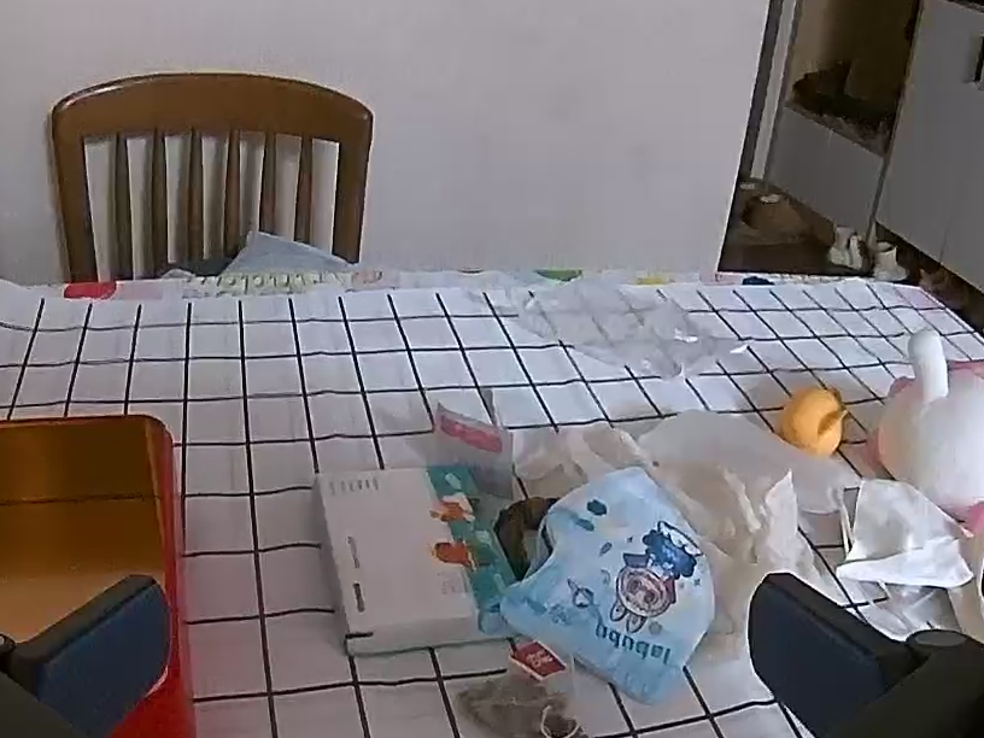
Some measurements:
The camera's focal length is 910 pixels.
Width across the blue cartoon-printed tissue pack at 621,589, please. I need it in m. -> Around 0.094 m across.
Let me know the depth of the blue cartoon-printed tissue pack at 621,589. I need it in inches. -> Roughly 16.3 in.
